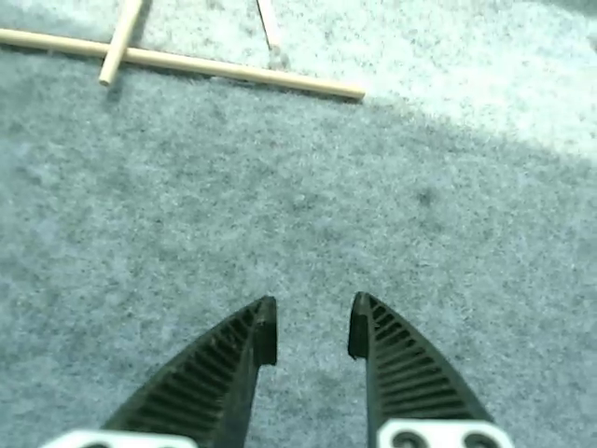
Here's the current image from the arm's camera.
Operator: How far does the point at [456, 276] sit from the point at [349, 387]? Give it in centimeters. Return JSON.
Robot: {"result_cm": 6.3}
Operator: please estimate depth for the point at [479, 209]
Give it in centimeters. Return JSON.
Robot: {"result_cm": 18.3}
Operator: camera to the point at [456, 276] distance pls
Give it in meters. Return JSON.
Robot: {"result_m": 0.172}
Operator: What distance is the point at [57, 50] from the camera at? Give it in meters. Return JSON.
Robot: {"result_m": 0.165}
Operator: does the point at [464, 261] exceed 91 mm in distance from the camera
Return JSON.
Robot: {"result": true}
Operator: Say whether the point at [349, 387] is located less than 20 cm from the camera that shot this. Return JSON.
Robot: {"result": true}
